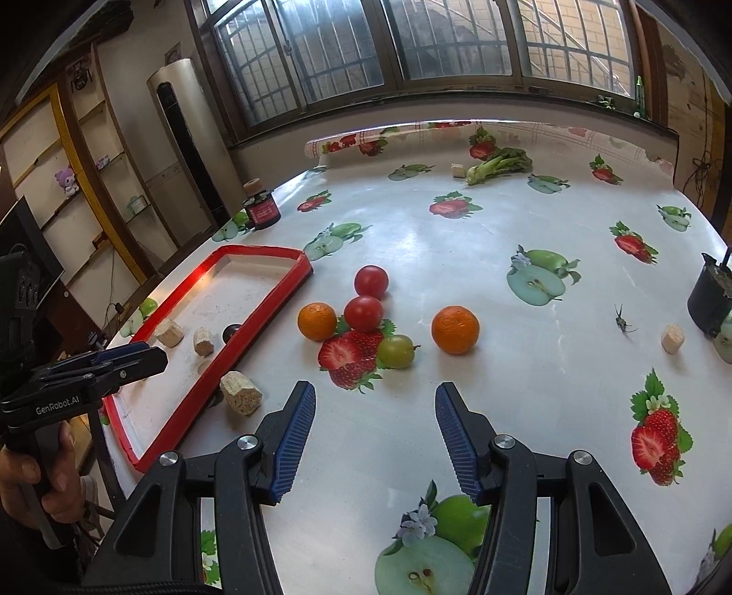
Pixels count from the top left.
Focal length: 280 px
which is deeper the spot at (x=586, y=300) or the spot at (x=255, y=482)
Answer in a sentence.
Between the spot at (x=586, y=300) and the spot at (x=255, y=482), the one lying at greater depth is the spot at (x=586, y=300).
What is the distance between the camera and the spot at (x=200, y=305)? Answer in a sentence.
The camera's distance to the spot at (x=200, y=305) comes out to 34.7 cm.
Estimate, in the real 3D scene, the distance from the spot at (x=200, y=305) to the spot at (x=255, y=482). Answer in a sentence.
From the spot at (x=200, y=305) to the spot at (x=255, y=482) it is 36.1 cm.
